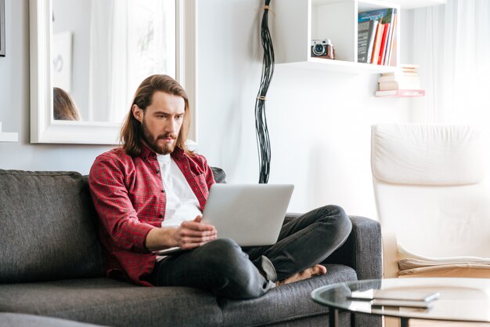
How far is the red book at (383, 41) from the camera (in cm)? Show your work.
Edge pixels: (386, 23), (381, 64)
Real size ≈ 21.8 cm
Size in pixels = √((386 − 381)² + (64 − 23)²) = 41 px
Focal length ≈ 730 px
Distance = focal length × real size ÷ size in pixels = 730 × 21.8 ÷ 41 = 388.1 cm
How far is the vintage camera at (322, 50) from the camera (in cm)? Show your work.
Edge pixels: (310, 49), (334, 49)
Real size ≈ 11.8 cm
Size in pixels = 334 − 310 = 24 px
Distance = focal length × real size ÷ size in pixels = 730 × 11.8 ÷ 24 = 358.9 cm
